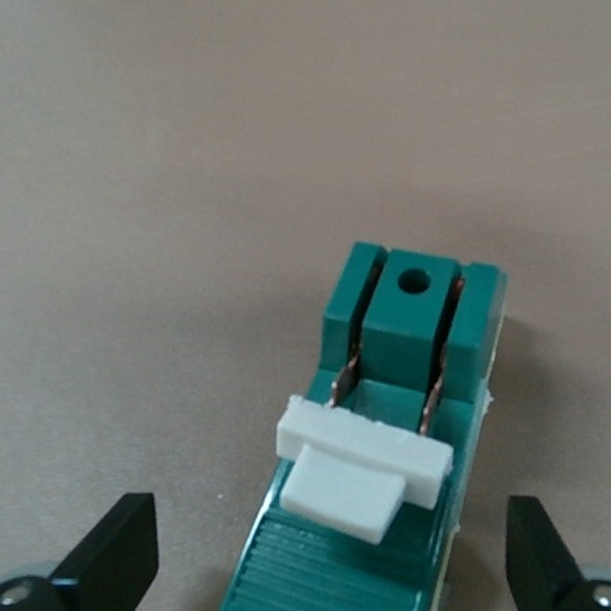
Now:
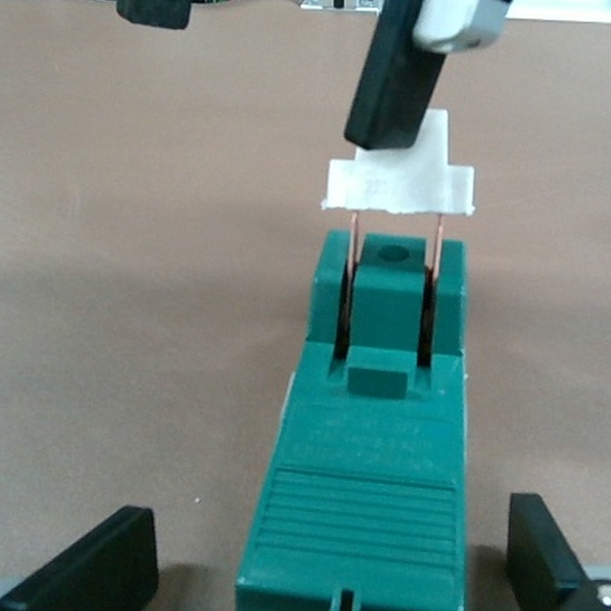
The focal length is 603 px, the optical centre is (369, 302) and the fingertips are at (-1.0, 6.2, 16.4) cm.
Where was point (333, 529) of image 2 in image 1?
[302, 592]
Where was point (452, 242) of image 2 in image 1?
[484, 266]
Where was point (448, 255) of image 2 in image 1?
[476, 284]
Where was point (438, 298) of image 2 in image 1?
[447, 346]
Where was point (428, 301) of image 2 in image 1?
[446, 335]
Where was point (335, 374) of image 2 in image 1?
[340, 407]
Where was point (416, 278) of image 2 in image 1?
[429, 321]
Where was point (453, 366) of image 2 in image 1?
[458, 412]
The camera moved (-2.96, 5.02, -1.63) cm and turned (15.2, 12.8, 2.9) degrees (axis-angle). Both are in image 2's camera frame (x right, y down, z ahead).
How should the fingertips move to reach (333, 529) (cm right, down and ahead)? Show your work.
Match in image 1: (302, 592)
Lens distortion: small
Corrected for the turn = (302, 592) rotated by (-15.2, -12.8, -2.9) degrees = (154, 858)
Shift in y = 858 - 529 = 329 px
Pixels from centre = 858 - 302 = 556 px
Depth = (focal length × move down - pixels from centre × move ahead) / shift = (603 × 5.02 - 556 × (-1.63)) / 329 = (3027.06 - (-906.28)) / 329 = 3933.34 / 329 = 12.0 cm
Right of the camera = (x - centre x) × depth / focal length = (333 - 369) × 12.0 / 603 = -0.7 cm
Down from the camera = (y - centre y) × depth / focal length = (529 - 302) × 12.0 / 603 = 4.5 cm
From the fingertips = (right, down, depth) - fingertips = (-0.7, 4.5, 12.0) - (-1.0, 6.2, 16.4) = (0.3, -1.7, -4.4) cm
Would the fingertips close on that exact spot? no
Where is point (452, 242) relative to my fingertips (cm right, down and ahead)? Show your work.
Match in image 1: (484, 266)
Lens distortion: small
Corrected for the turn = (484, 266) rotated by (-15.2, -12.8, -2.9) degrees = (350, 425)
Shift in y = 425 - 242 = 183 px
Pixels from centre = 425 - 302 = 123 px
Depth = (focal length × move down - pixels from centre × move ahead) / shift = (603 × 5.02 - 123 × (-1.63)) / 183 = (3027.06 - (-200.49)) / 183 = 3227.55 / 183 = 17.6 cm
Right of the camera = (x - centre x) × depth / focal length = (452 - 369) × 17.6 / 603 = 2.4 cm
Down from the camera = (y - centre y) × depth / focal length = (242 - 302) × 17.6 / 603 = -1.8 cm
From the fingertips = (right, down, depth) - fingertips = (2.4, -1.8, 17.6) - (-1.0, 6.2, 16.4) = (3.4, -8.0, 1.2) cm
Would the fingertips close on that exact spot? no
